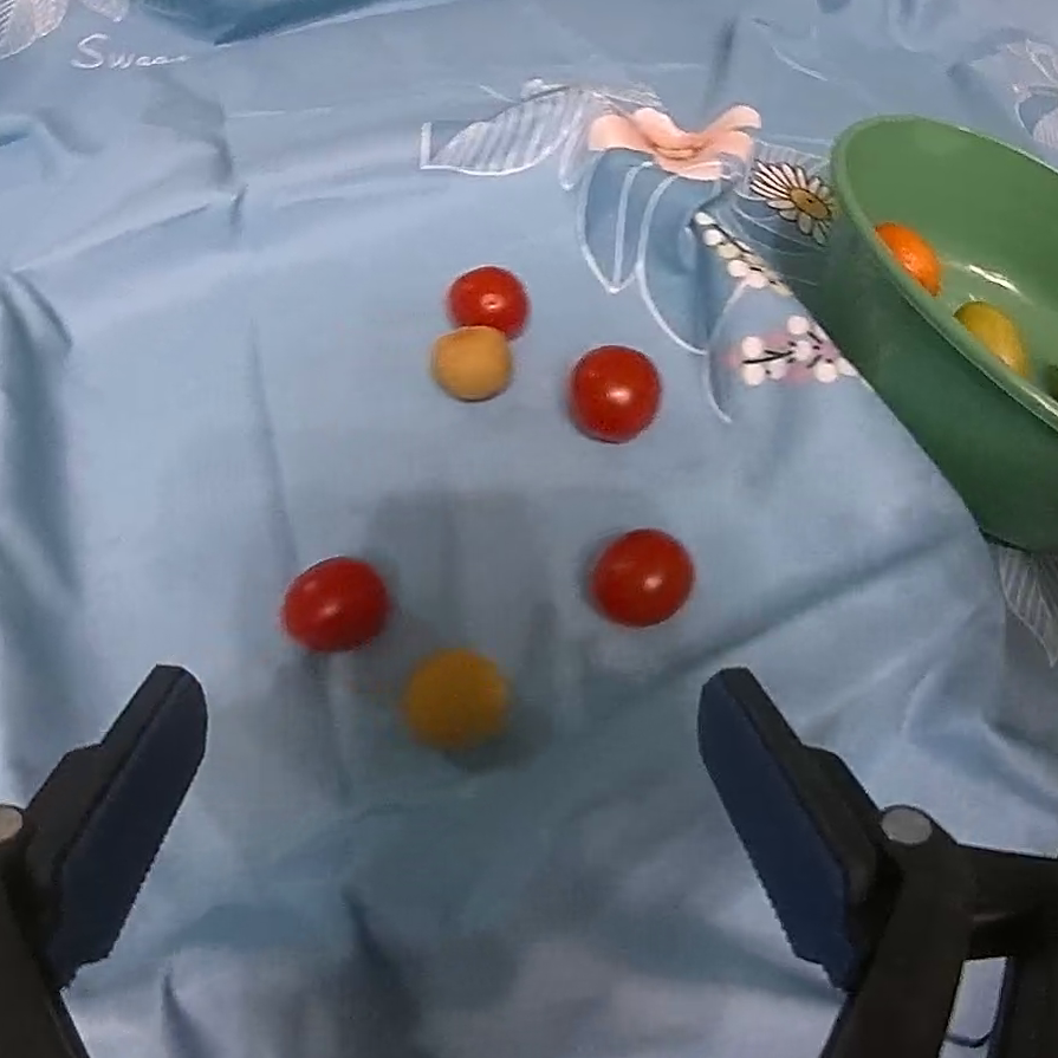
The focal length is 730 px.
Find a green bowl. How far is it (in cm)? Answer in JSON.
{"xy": [909, 351], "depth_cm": 18.7}
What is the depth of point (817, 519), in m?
0.206
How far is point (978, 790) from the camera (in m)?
0.160
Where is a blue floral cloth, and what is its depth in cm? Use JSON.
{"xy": [176, 280], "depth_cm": 28.0}
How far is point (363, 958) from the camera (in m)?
0.143
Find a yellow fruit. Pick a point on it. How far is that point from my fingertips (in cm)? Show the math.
Where the fingertips would meet: at (460, 673), depth: about 13.1 cm
Yellow fruit: at (456, 696), depth: about 17.4 cm
Forward = object depth - fingertip depth = 17.4 - 13.1 = 4.3 cm
Right of the fingertips: about -0.1 cm
Down from the fingertips: about 1.8 cm
Distance = sqrt(forward^2 + right^2 + down^2) = sqrt(4.3^2 + (-0.1)^2 + 1.8^2) = 4.7 cm
